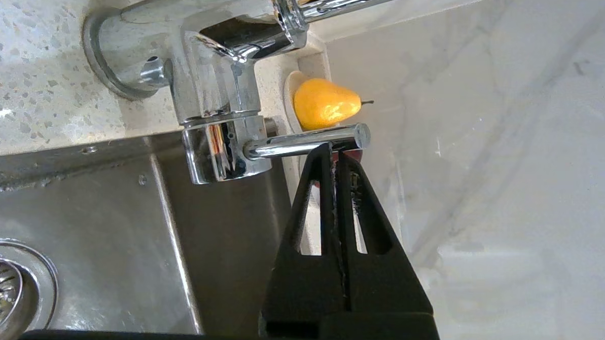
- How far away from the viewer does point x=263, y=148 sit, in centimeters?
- 18.0 centimeters.
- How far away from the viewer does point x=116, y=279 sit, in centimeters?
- 42.7 centimeters.
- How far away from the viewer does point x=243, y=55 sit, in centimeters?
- 18.0 centimeters.
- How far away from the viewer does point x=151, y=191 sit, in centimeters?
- 50.1 centimeters.
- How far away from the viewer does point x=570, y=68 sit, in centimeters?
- 45.0 centimeters.
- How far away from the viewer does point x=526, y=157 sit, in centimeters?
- 48.0 centimeters.
